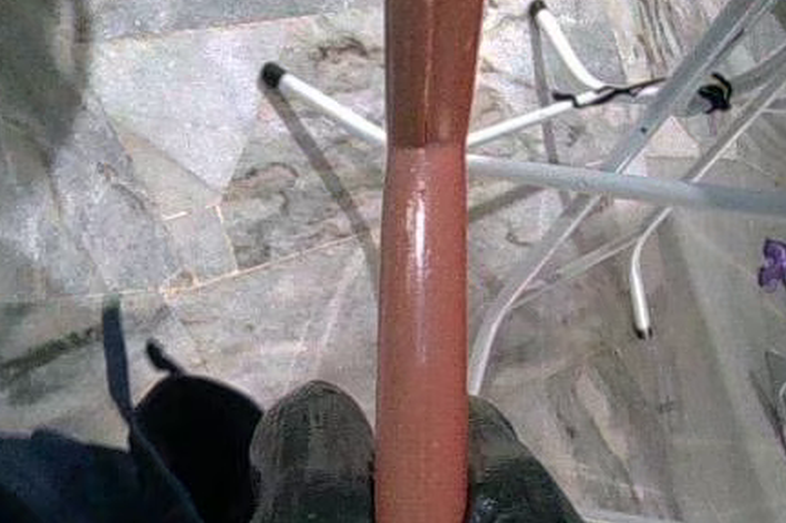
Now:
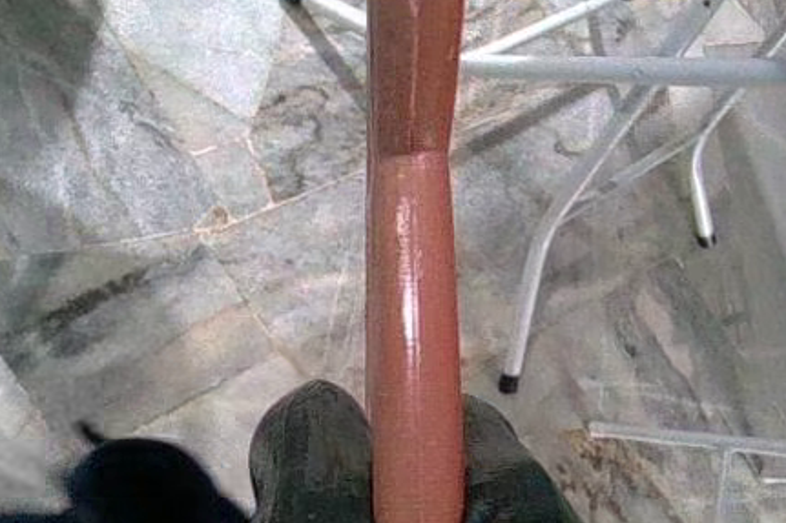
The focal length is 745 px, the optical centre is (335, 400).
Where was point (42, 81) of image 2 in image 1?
[24, 138]
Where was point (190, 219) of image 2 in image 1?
[157, 279]
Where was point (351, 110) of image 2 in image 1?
[318, 189]
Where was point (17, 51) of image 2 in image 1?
[1, 109]
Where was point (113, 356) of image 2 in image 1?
[70, 407]
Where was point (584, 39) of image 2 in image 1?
[539, 140]
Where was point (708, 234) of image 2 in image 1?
[645, 327]
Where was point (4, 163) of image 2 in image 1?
out of view
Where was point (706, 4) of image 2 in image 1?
[644, 131]
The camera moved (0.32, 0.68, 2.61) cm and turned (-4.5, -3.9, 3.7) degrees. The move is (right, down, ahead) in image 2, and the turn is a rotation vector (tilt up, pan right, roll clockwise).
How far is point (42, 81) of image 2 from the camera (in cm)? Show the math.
Match in image 1: (24, 138)
Lens distortion: small
With the camera's turn undone = (24, 138) rotated by (4.5, 3.9, -3.7) degrees = (56, 98)
Parallax in y = 98 - 81 = 17 px
Pixels from centre = 98 - 400 = -302 px
Depth = (focal length * move down - pixels from centre * move ahead) / parallax = (745 * 0.68 - (-302) * 2.61) / 17 = (506.6 - (-788.22)) / 17 = 1294.82 / 17 = 76.2 cm
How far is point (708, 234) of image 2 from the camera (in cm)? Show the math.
Match in image 1: (645, 327)
Lens distortion: small
With the camera's turn undone = (645, 327) rotated by (4.5, 3.9, -3.7) degrees = (703, 242)
Parallax in y = 242 - 234 = 8 px, too small to triangulate
Depth by eye ~ 114.9 cm
